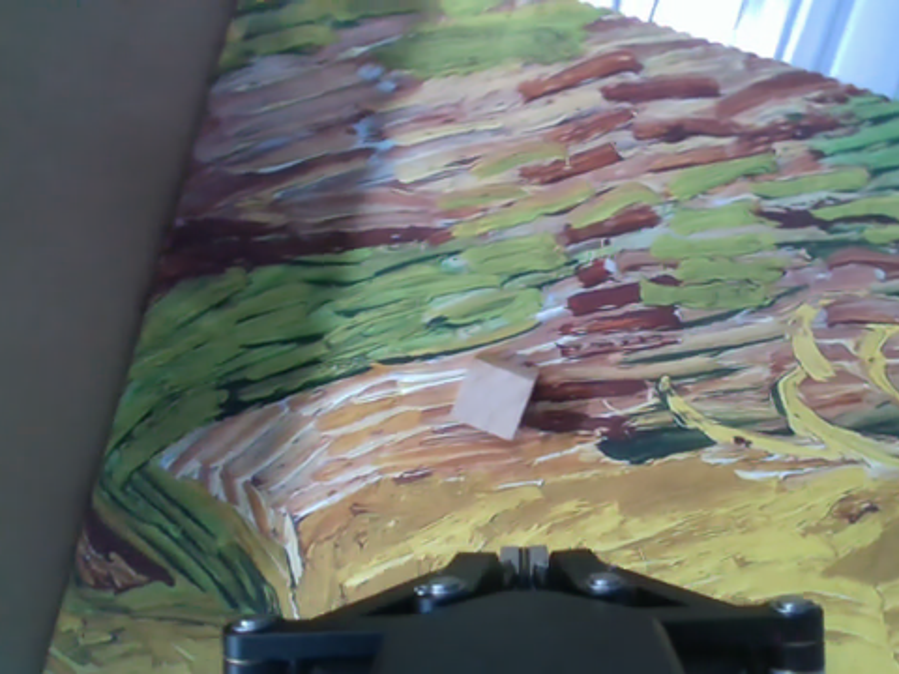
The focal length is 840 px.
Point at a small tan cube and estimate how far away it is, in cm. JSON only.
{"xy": [499, 384], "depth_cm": 38.1}
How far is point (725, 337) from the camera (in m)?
0.402
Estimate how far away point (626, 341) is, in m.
0.405
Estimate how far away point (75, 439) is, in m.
0.411
